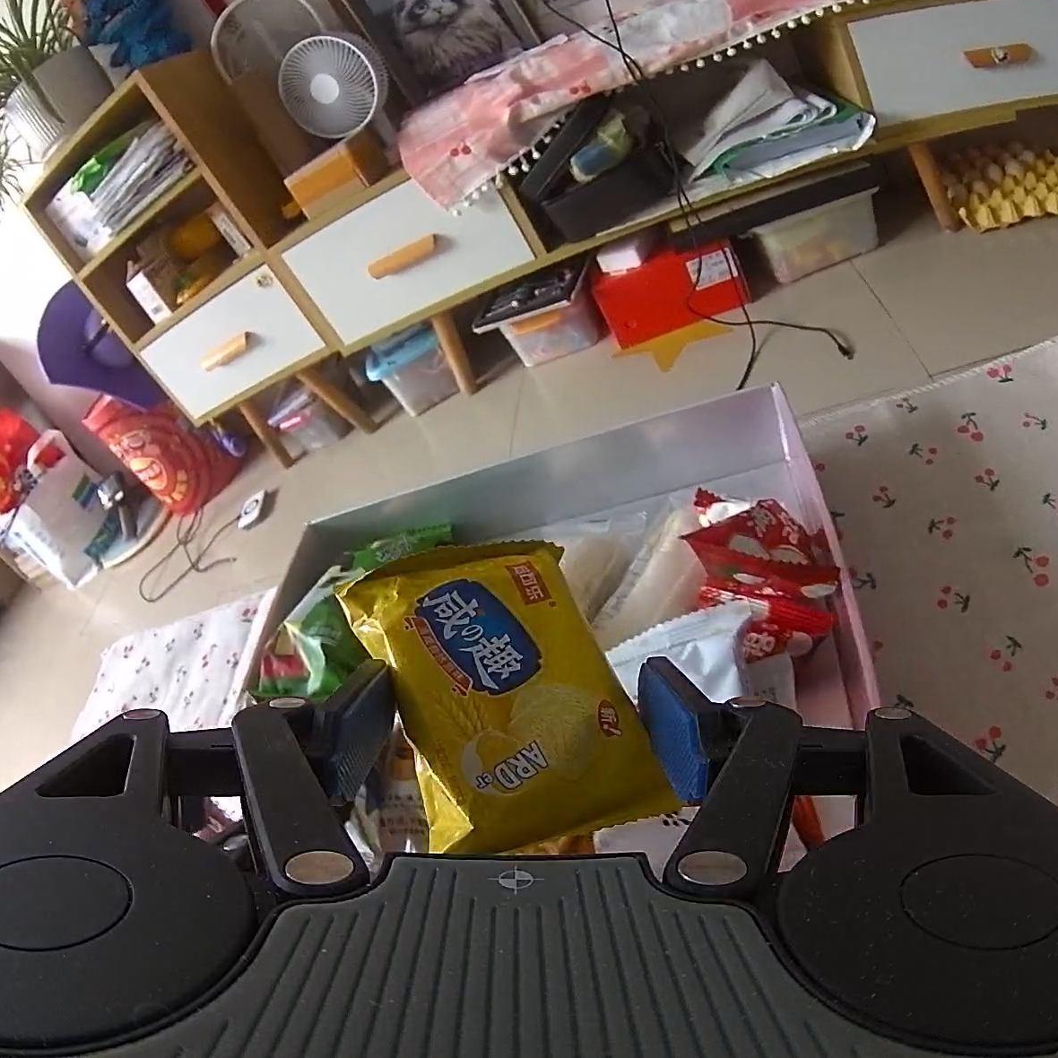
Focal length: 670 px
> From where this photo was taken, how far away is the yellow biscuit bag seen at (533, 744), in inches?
approx. 4.8 in
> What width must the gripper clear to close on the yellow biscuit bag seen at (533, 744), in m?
approx. 0.042 m
